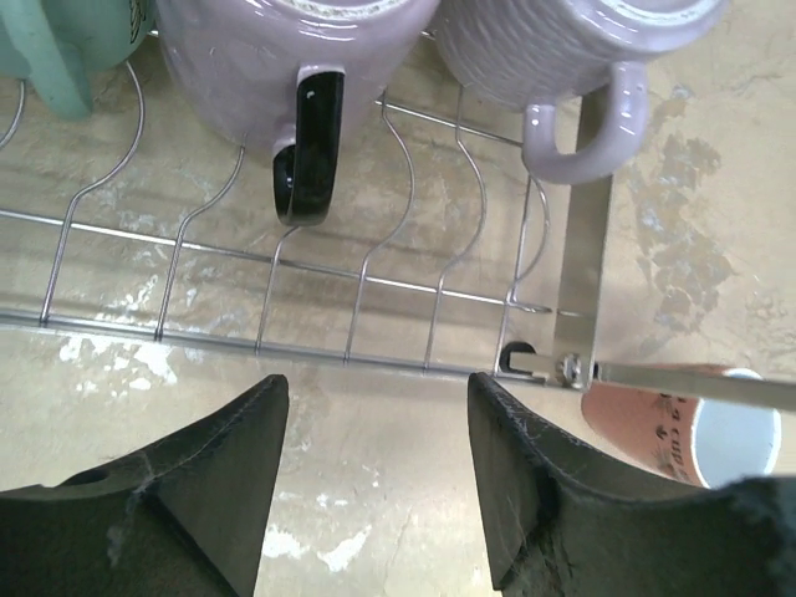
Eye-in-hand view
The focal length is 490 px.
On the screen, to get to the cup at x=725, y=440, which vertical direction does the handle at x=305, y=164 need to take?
down
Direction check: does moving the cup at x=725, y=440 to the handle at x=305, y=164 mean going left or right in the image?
left
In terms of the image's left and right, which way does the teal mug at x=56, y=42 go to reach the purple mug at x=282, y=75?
right
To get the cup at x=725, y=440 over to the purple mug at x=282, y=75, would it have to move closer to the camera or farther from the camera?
closer
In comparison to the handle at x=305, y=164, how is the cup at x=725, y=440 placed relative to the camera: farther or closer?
farther
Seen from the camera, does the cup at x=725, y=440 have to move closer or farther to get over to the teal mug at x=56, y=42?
closer
